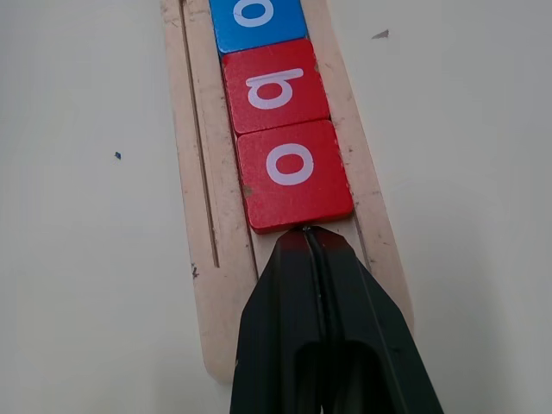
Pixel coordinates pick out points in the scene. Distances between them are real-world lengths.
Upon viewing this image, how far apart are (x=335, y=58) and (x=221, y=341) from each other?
0.317 ft

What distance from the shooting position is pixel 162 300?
111 mm

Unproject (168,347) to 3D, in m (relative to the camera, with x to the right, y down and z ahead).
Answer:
(-0.033, 0.044, 0.107)

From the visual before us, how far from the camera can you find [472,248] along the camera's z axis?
0.105 metres

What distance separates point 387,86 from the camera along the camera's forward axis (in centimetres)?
12.2

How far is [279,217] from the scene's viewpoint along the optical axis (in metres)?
0.094

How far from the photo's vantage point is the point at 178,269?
11.4 cm

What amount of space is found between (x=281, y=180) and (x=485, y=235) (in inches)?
2.63

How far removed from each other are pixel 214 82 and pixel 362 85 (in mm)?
54

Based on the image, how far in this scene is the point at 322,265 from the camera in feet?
0.237

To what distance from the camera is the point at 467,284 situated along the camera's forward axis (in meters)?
0.103

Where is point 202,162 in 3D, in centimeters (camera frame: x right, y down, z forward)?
(-2.2, -1.4, 10.8)

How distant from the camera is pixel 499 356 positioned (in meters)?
0.098

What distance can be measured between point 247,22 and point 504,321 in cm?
12.4

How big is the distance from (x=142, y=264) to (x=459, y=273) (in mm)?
102

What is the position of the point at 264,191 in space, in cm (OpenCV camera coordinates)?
(-0.2, -0.4, 9.7)

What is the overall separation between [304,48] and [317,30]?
1.3 cm

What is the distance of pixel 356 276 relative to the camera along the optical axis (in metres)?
0.070
